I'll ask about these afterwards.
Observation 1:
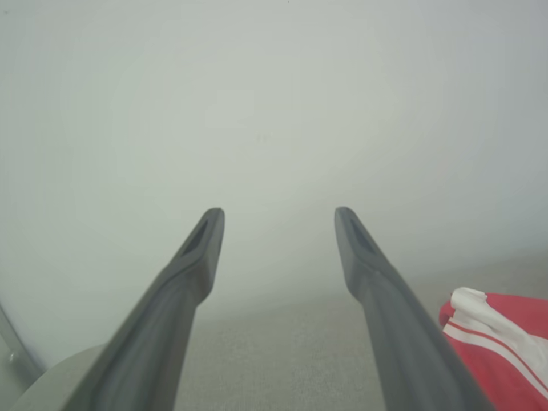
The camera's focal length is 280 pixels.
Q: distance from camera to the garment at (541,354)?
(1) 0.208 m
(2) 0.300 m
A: (1)
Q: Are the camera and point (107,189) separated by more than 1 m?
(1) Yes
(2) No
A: (2)
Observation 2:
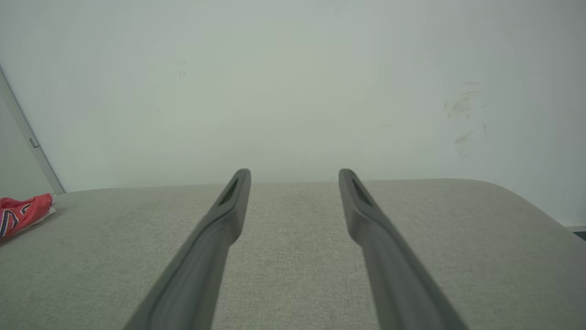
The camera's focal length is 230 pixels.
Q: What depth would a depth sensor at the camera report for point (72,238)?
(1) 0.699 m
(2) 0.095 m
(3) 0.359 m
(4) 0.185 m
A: (3)
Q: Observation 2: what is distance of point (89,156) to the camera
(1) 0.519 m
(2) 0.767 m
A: (2)
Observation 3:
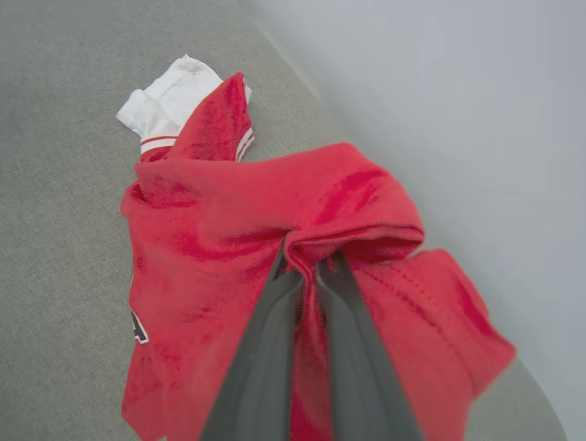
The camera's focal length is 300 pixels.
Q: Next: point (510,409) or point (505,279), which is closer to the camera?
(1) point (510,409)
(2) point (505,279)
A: (1)
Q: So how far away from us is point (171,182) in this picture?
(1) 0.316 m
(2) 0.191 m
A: (2)
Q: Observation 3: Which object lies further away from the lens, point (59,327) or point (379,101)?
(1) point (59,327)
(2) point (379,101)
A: (2)
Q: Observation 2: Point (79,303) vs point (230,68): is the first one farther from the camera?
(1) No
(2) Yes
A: (1)
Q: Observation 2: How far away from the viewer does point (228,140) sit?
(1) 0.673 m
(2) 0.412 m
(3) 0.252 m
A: (1)
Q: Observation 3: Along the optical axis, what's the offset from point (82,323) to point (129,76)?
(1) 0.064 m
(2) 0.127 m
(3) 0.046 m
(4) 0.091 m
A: (4)
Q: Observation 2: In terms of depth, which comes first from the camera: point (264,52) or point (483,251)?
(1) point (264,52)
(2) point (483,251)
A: (2)
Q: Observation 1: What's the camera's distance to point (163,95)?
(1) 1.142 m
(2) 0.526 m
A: (2)
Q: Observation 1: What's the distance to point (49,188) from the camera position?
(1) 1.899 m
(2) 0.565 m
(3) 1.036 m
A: (2)
